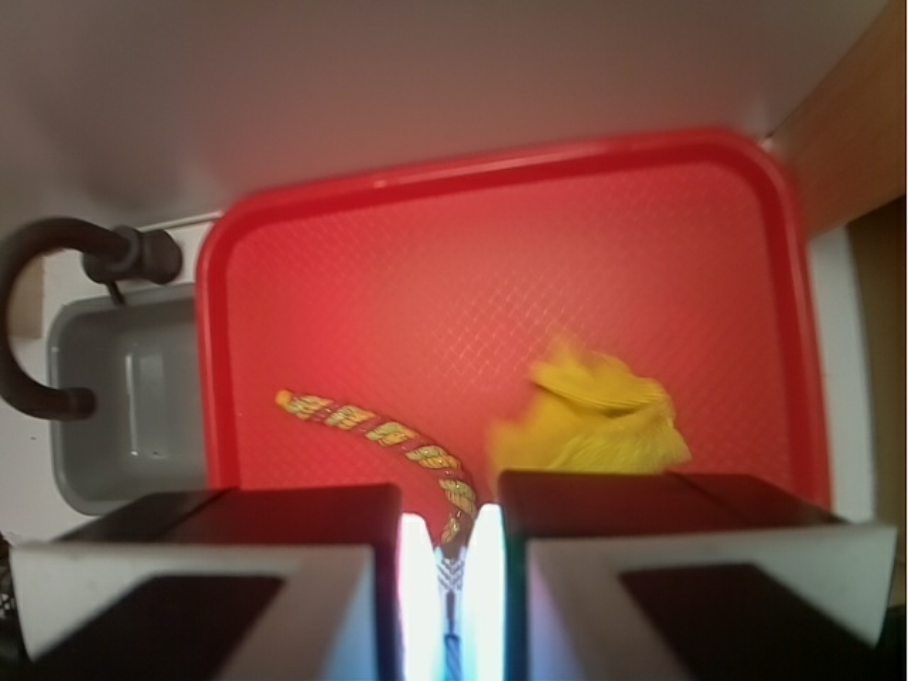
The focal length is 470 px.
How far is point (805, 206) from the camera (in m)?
0.26
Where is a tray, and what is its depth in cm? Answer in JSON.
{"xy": [426, 284], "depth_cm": 31.6}
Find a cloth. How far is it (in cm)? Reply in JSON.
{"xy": [596, 420], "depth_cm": 29.0}
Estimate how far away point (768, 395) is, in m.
0.28
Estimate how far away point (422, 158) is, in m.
0.31
